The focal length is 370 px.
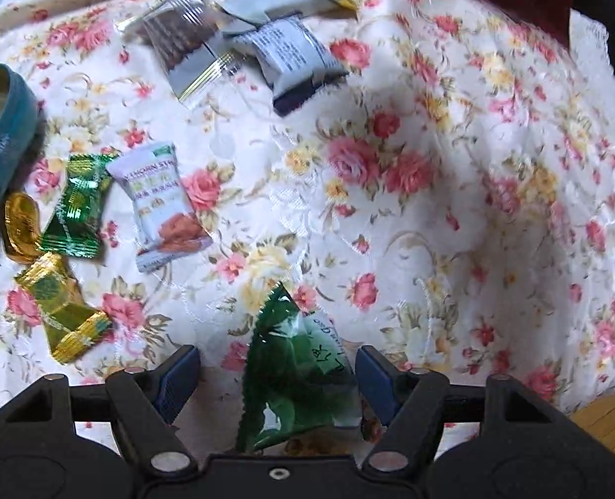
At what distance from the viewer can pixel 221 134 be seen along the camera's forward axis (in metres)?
0.180

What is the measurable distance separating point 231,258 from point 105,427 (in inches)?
3.87

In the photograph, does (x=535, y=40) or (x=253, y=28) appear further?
(x=535, y=40)

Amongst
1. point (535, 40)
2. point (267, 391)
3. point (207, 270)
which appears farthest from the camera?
point (535, 40)

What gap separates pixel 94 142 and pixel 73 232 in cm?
5.6

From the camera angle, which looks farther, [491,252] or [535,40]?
[535,40]

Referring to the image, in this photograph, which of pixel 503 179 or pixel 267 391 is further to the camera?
pixel 503 179

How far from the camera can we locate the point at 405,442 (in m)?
0.065

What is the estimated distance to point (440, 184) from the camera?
189 mm

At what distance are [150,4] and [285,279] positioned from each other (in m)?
0.202

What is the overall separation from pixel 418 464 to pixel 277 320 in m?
0.087

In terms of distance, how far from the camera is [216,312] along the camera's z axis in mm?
157

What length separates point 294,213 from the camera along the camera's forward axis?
0.173m

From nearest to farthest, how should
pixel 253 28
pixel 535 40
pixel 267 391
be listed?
pixel 267 391 → pixel 253 28 → pixel 535 40

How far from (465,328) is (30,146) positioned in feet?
0.854

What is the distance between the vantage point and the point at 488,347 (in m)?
0.173

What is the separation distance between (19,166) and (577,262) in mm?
350

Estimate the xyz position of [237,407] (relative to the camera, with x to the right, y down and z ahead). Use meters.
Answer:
(-0.030, 0.069, 0.149)

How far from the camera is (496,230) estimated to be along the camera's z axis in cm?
19.0

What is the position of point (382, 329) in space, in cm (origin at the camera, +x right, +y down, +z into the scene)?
(3.5, 3.6, 16.5)

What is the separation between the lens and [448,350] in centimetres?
16.9

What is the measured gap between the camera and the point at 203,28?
16.9 centimetres

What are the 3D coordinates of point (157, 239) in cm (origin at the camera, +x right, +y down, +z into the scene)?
(-6.5, -0.5, 15.2)
